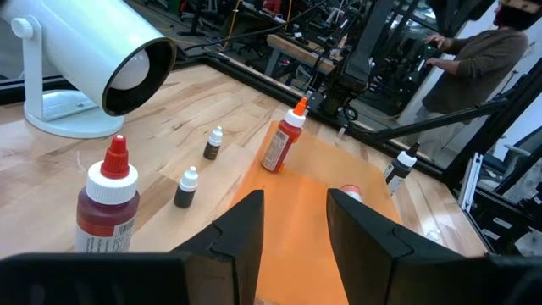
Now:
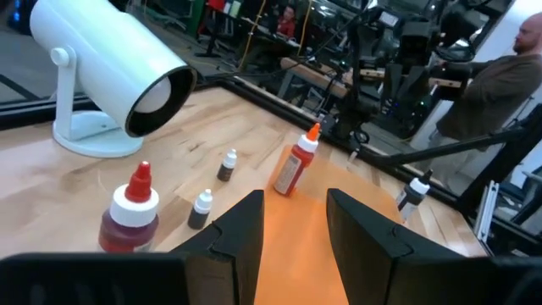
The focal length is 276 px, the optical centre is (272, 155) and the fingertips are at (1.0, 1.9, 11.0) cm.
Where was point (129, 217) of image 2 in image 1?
[106, 195]
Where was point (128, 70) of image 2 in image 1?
[101, 43]
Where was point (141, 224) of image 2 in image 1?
[121, 202]
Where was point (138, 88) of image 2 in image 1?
[113, 62]
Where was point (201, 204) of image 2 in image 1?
[186, 182]
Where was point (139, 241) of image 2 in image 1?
[119, 218]
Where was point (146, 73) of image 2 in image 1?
[121, 45]
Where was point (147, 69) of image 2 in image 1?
[122, 40]
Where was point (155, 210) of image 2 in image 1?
[135, 186]
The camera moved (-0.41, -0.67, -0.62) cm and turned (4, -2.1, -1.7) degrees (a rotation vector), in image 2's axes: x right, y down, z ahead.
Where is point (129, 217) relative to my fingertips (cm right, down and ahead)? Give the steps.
Match in image 1: (106, 195)
Lens distortion: small
Corrected for the turn = (106, 195) rotated by (-4, 2.1, 1.7) degrees = (116, 209)
Shift in x = 116 − 129 = -13 px
Pixels from centre = 116 − 272 = -156 px
Depth = (focal length × move right − pixels from centre × move ahead) / shift = (276 × (-0.41) − (-156) × (-0.62)) / (-13) = (-113.16 − 96.72) / (-13) = -209.88 / (-13) = 16.1 cm
Right of the camera = (x − centre x) × depth / focal length = (129 − 272) × 16.1 / 276 = -8.3 cm
Down from the camera = (y − centre y) × depth / focal length = (217 − 155) × 16.1 / 276 = 3.6 cm
Offset = (right, down, depth) − fingertips = (-8.3, 3.6, 16.1) − (1.0, 1.9, 11.0) = (-9.3, 1.7, 5.1) cm
Between the fingers? no
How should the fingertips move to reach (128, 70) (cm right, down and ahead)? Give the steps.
Match in image 1: (101, 43)
Lens distortion: small
Corrected for the turn = (101, 43) rotated by (-4, 2.1, 1.7) degrees = (122, 62)
Shift in y = 62 − 70 = -8 px, too small to triangulate
Depth by eye ≈ 27.5 cm
Right of the camera ≈ -14.6 cm
Down from the camera ≈ -8.6 cm
Offset = (right, down, depth) − fingertips = (-14.6, -8.6, 27.5) − (1.0, 1.9, 11.0) = (-15.6, -10.5, 16.5) cm
Between the fingers? no
